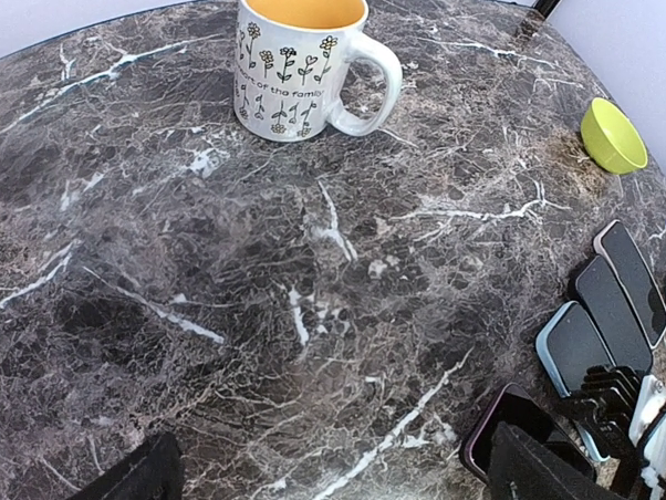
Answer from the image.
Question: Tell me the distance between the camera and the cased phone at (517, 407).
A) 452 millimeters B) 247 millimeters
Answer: B

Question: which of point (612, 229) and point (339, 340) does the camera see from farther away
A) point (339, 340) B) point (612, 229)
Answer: B

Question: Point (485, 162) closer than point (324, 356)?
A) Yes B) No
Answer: B

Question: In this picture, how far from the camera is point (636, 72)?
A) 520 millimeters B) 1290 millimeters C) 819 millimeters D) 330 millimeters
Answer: A

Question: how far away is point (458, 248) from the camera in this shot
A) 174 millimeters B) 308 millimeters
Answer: B

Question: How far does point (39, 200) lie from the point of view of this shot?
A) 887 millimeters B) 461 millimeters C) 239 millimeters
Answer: C

